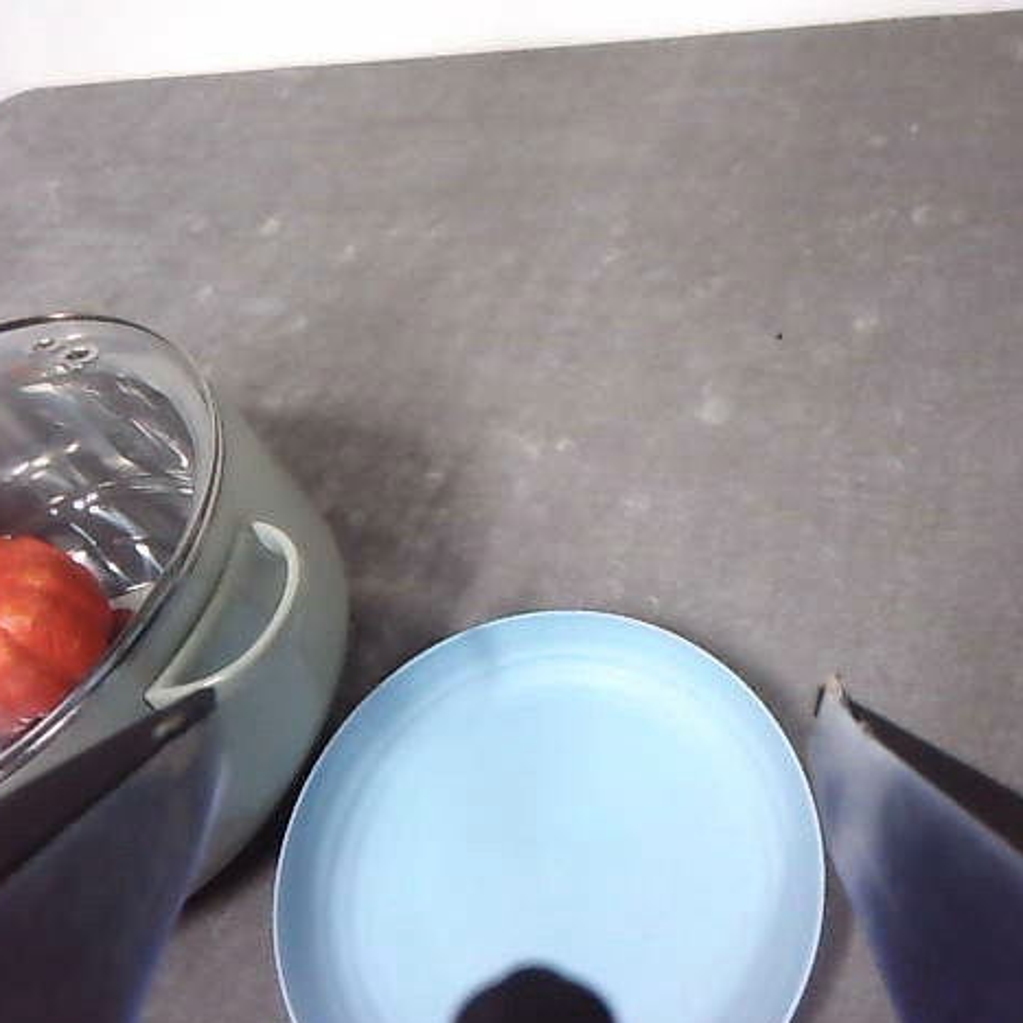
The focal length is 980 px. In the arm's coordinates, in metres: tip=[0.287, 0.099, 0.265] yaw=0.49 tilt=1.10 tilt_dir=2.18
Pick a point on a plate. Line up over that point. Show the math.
Plate: pixel (557, 842)
Going straight down, the gripper lands: below the image
Gap right in the image ≈ -0.038 m
Gap up in the image ≈ 0.087 m
Image right, in the arm's axes = (cos(yaw), sin(yaw)) = (cos(0.49), sin(0.49)) = (0.882, 0.471)
Image up, in the arm's axes = (-sin(yaw), cos(yaw)) = (-0.471, 0.882)
Move = gap right · image right + gap up · image up = -0.038 · (0.882, 0.471) + 0.087 · (-0.471, 0.882) = (-0.074, 0.059) m
New position = tip + move = (0.287, 0.099) + (-0.074, 0.059) = (0.213, 0.158) m
Distance to move = √((-0.074)² + 0.059²) = 0.095 m
Lined up already (within 0.02 m)? 0.095 ≥ 0.02, so no
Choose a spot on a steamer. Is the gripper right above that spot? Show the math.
Steamer: pixel (272, 636)
Going straight down, the gripper lands: below the image
Gap right in the image ≈ -0.108 m
Gap up in the image ≈ 0.111 m
Image right, in the arm's axes = (cos(yaw), sin(yaw)) = (cos(0.49), sin(0.49)) = (0.882, 0.471)
Image up, in the arm's axes = (-sin(yaw), cos(yaw)) = (-0.471, 0.882)
Move = gap right · image right + gap up · image up = -0.108 · (0.882, 0.471) + 0.111 · (-0.471, 0.882) = (-0.148, 0.047) m
New position = tip + move = (0.287, 0.099) + (-0.148, 0.047) = (0.139, 0.146) m
Distance to move = √((-0.148)² + 0.047²) = 0.155 m
Lined up (within 0.02 m)? 0.155 ≥ 0.02, so no
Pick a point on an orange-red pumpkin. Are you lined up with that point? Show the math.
Orange-red pumpkin: pixel (5, 627)
Going straight down, the gripper lands: below the image
Gap right in the image ≈ -0.234 m
Gap up in the image ≈ 0.148 m
Image right, in the arm's axes = (cos(yaw), sin(yaw)) = (cos(0.49), sin(0.49)) = (0.882, 0.471)
Image up, in the arm's axes = (-sin(yaw), cos(yaw)) = (-0.471, 0.882)
Move = gap right · image right + gap up · image up = -0.234 · (0.882, 0.471) + 0.148 · (-0.471, 0.882) = (-0.276, 0.020) m
New position = tip + move = (0.287, 0.099) + (-0.276, 0.020) = (0.011, 0.119) m
Distance to move = √((-0.276)² + 0.020²) = 0.277 m
Lined up (within 0.02 m)? 0.277 ≥ 0.02, so no
